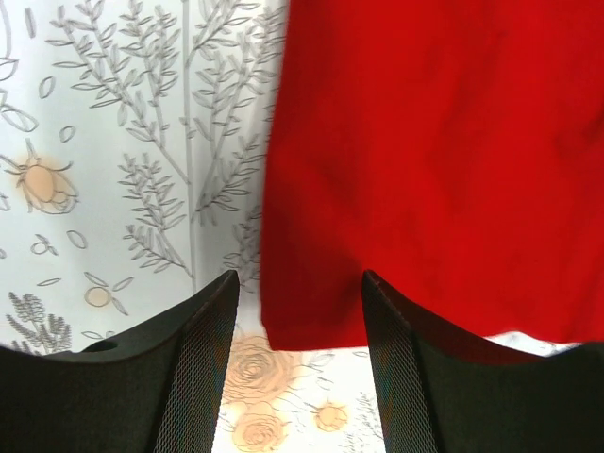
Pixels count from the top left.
In camera coordinates, the spot at [464, 18] has a depth of 13.5 cm.
The camera's distance to the spot at [96, 305] is greater than its distance to the spot at [166, 344] by 7.6 cm.
The spot at [490, 276] appears at a camera distance of 17.2 cm.
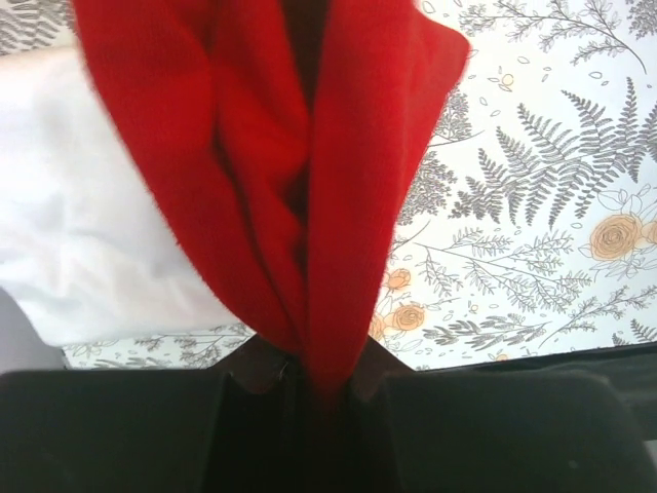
In camera coordinates, the spot at [63, 105] has a depth of 24.4 cm.
The spot at [45, 451] appears at a camera distance of 5.2 cm.
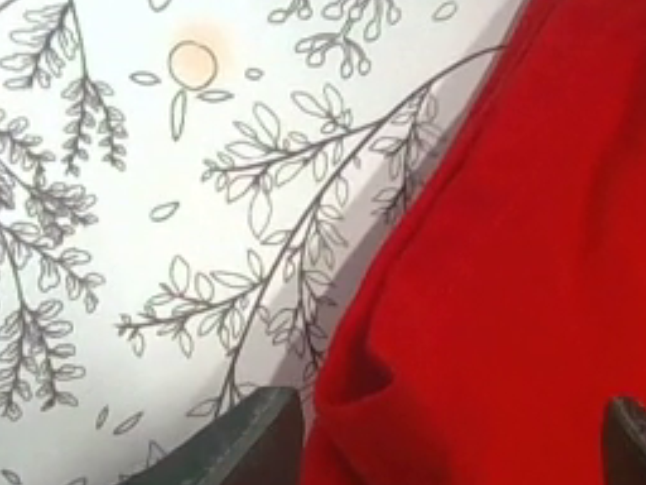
In camera coordinates, the spot at [44, 253] has a depth of 17.0 cm.
The spot at [541, 190] appears at a camera distance of 20.1 cm.
